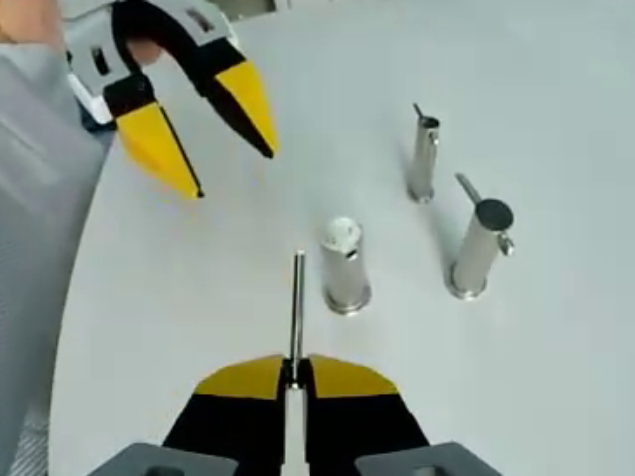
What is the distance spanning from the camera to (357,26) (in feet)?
1.380

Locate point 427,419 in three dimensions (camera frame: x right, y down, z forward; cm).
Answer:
(5.7, 9.3, 16.6)

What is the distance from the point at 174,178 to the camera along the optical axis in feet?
0.462

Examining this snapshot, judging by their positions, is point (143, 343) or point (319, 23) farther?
point (319, 23)

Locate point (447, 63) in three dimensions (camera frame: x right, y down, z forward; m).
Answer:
(0.145, -0.182, 0.347)

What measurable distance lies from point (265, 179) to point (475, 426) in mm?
220

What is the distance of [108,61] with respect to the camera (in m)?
0.144

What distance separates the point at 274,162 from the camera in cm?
28.5

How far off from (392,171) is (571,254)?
14.5cm

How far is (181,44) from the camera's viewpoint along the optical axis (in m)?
0.167

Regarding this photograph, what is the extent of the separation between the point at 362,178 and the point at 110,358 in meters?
0.214

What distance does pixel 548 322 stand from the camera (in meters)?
0.183

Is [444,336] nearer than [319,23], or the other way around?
[444,336]

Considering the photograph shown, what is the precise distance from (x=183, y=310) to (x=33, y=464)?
0.223 meters

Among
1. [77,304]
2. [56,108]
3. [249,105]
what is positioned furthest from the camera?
[56,108]

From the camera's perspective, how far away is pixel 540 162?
0.827 ft

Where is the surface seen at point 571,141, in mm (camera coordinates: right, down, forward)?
(226, -75, 261)

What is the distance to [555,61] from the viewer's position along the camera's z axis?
0.336 meters

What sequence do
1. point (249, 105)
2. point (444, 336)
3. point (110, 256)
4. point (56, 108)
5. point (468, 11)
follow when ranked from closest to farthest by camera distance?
point (249, 105) < point (444, 336) < point (110, 256) < point (56, 108) < point (468, 11)

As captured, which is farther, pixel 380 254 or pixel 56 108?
pixel 56 108

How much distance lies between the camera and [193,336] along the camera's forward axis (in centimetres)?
20.6

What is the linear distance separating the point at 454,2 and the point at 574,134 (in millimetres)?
325

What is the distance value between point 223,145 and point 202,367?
19.3 cm
